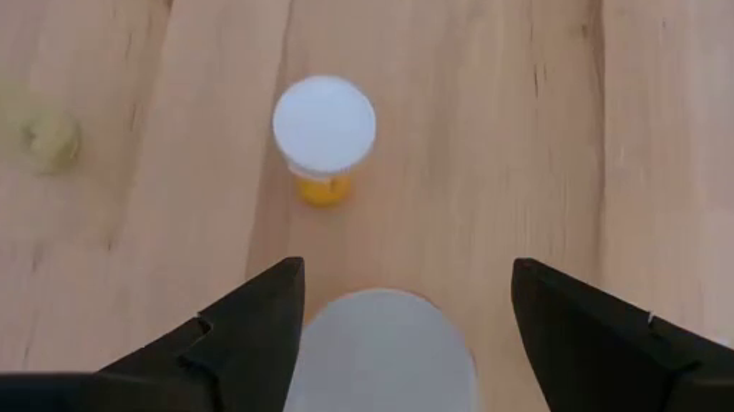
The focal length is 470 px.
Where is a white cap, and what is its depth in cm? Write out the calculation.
Position in the image: (324, 120)
Endpoints: (276, 141), (372, 109)
Apparent size = sqrt((372 - 276)**2 + (141 - 109)**2) = 101 px
Actual size ~ 2.6 cm
Depth = focal length * actual size / apparent size = 470 * 2.6 / 101 = 12.1 cm
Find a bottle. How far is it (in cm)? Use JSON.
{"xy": [19, 128], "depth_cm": 15.0}
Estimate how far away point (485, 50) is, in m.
0.20
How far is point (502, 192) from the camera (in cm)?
18.8
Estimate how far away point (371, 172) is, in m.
0.18
